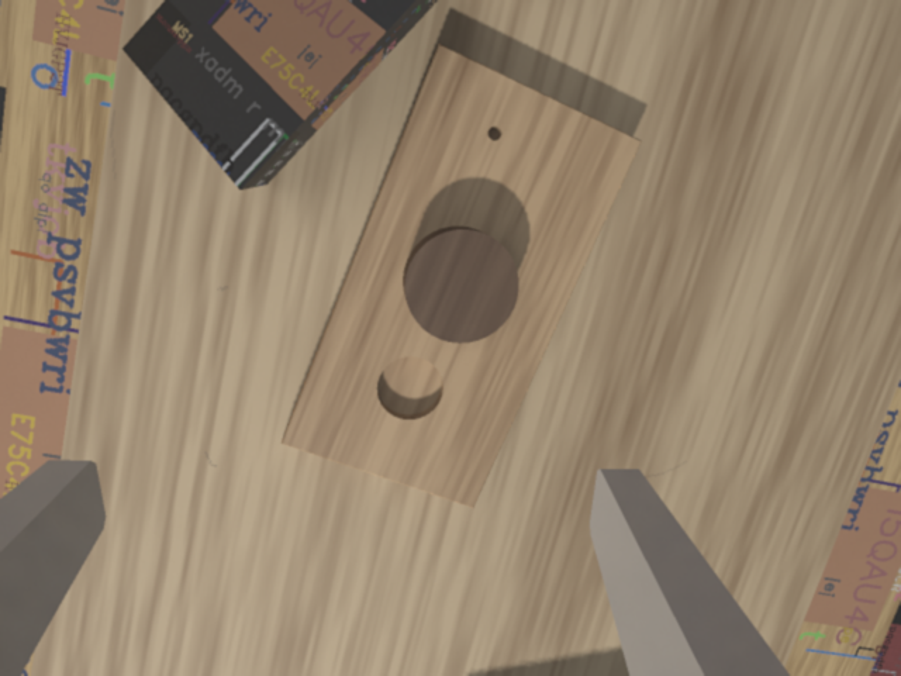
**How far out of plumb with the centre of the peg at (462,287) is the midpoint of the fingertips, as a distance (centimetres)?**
4cm

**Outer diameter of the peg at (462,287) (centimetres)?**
4cm

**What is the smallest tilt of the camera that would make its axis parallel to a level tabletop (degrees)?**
74 deg

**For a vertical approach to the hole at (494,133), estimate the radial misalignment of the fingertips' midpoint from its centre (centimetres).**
8cm

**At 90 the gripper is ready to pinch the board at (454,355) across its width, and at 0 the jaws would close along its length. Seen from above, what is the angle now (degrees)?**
69 deg

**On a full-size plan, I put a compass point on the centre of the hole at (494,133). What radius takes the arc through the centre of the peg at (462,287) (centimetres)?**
5cm

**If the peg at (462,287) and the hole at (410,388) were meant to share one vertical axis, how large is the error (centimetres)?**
4cm

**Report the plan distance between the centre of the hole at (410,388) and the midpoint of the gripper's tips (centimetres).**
4cm

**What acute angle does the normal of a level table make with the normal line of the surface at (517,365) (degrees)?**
0 deg

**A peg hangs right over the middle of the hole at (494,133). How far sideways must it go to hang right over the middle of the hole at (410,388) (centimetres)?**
10cm

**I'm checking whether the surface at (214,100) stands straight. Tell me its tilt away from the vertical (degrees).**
48 deg

